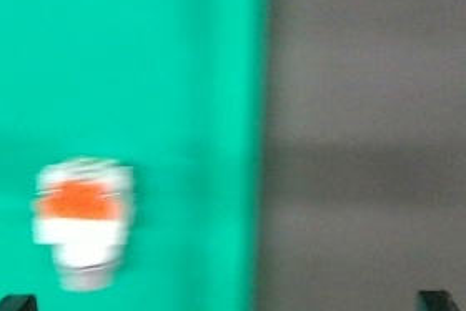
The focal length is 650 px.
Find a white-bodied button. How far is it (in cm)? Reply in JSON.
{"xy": [84, 220], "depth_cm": 31.4}
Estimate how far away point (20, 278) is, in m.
0.361
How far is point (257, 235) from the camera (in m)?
0.351
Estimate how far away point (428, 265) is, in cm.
35.5
